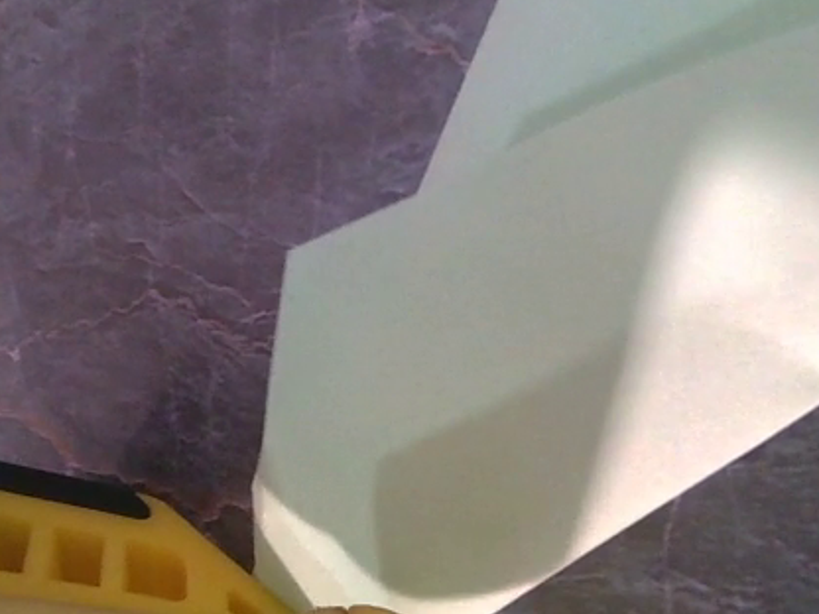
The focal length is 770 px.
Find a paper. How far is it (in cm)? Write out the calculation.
Pixel: (530, 351)
Edges: (549, 132), (709, 470)
Size in the image = sqrt((709 - 549)^2 + (470 - 132)^2) = 374 px
Real size: about 4.6 cm
Distance from the camera = focal length * real size / size in the image = 770 * 4.6 / 374 = 9.5 cm
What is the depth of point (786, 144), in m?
0.083
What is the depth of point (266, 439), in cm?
13.0
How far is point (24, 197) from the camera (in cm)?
17.0
